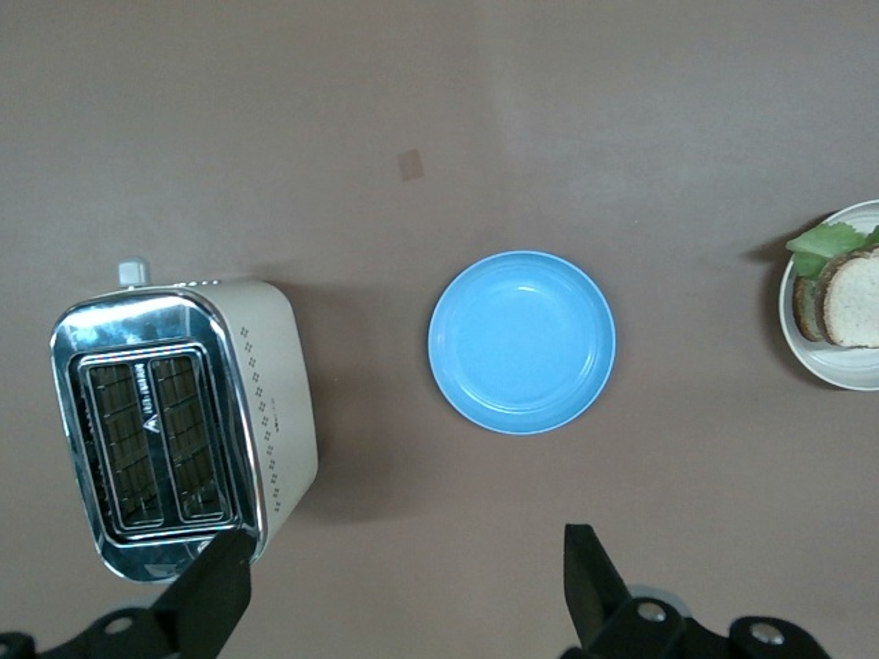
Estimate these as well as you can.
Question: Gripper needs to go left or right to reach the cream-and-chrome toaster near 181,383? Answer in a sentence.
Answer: To line up with the cream-and-chrome toaster near 181,383, the gripper must shift left.

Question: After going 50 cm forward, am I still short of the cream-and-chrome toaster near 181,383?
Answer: no

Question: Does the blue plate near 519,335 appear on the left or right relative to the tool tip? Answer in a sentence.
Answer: To grasp the blue plate near 519,335, the jaws have to slide right.

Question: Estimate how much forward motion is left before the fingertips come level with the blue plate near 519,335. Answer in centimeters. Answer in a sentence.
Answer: In the pointing direction, the distance still to close between the jaws and the blue plate near 519,335 is 41.9 cm.

